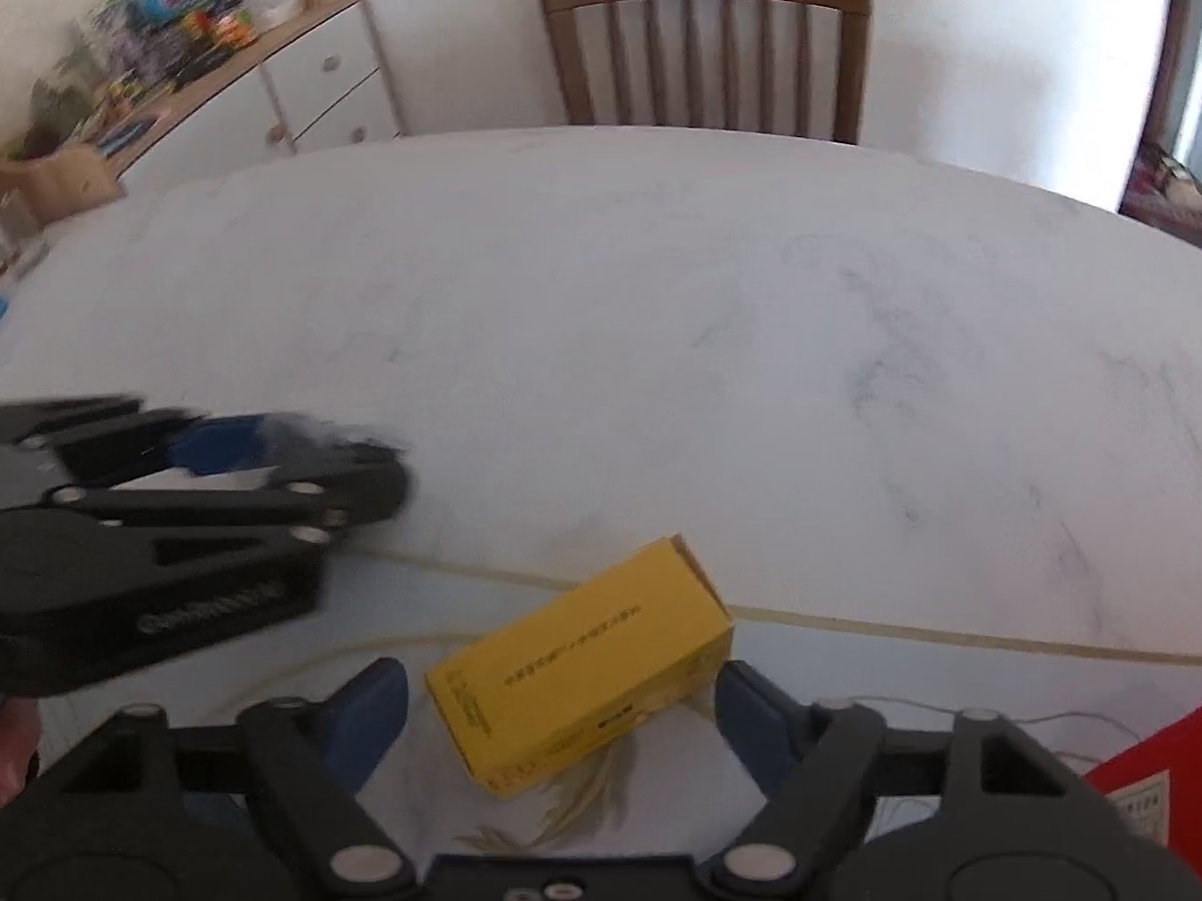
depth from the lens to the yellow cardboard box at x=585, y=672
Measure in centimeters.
Estimated at 15.2 centimeters.

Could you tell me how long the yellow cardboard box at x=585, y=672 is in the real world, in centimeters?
About 7.2 centimeters.

